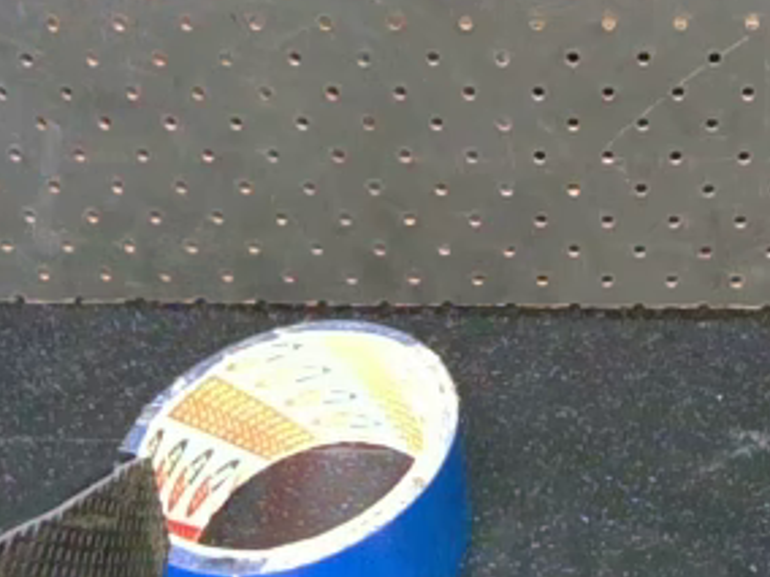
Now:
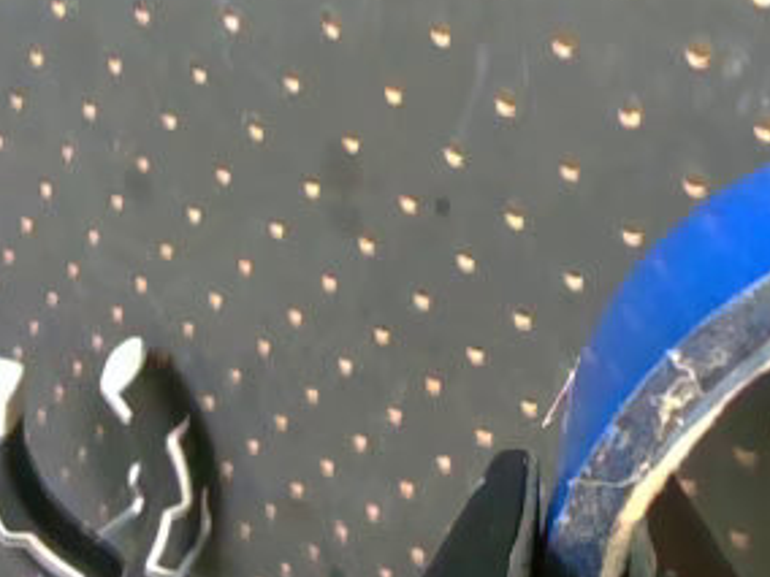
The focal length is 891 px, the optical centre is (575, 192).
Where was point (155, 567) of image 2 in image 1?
out of view
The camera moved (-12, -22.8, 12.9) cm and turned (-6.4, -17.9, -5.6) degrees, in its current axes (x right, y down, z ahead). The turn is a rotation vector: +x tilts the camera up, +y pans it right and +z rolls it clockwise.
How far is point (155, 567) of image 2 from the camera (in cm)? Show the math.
Same point in image 1: out of view, so can't triangulate
Depth by eye ≈ 27.8 cm
